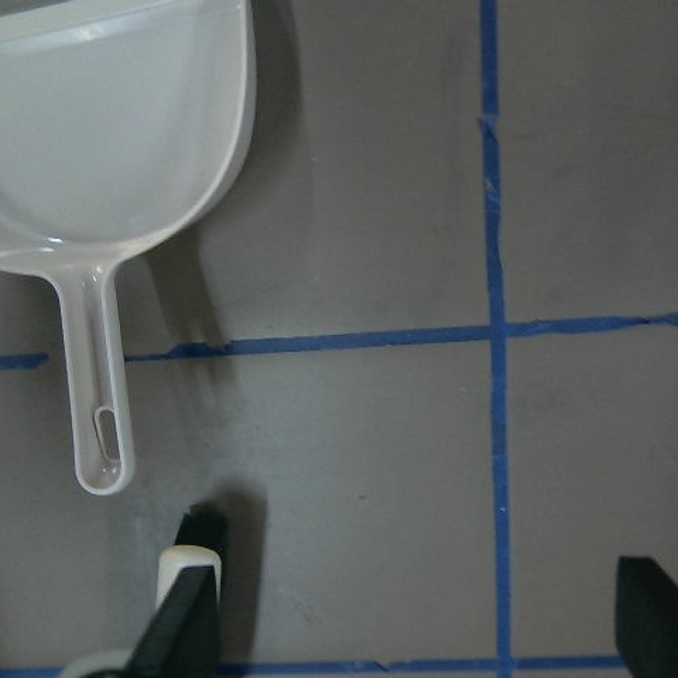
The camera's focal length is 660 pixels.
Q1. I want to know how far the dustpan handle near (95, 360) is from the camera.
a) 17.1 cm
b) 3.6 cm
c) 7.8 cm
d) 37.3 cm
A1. d

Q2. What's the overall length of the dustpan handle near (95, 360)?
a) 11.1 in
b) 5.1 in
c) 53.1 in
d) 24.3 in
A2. b

